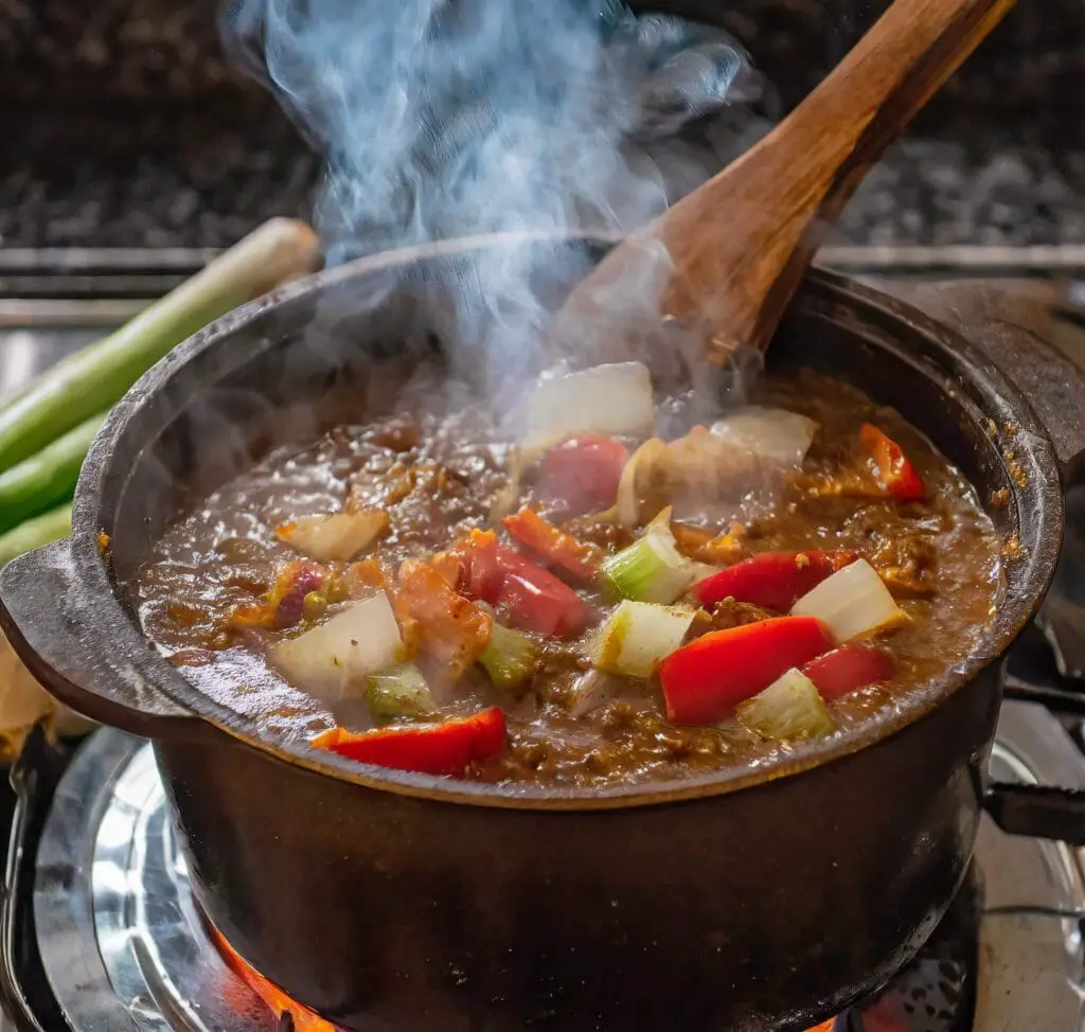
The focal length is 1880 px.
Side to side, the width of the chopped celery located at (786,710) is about two centimetres.
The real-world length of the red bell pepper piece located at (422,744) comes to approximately five centimetres.
